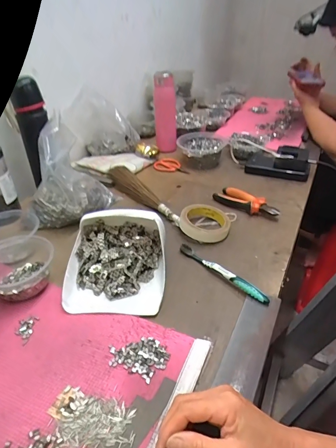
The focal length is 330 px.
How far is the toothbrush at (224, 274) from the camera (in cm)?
53.9
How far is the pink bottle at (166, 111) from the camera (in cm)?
95.4
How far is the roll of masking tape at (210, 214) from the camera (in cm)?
64.7
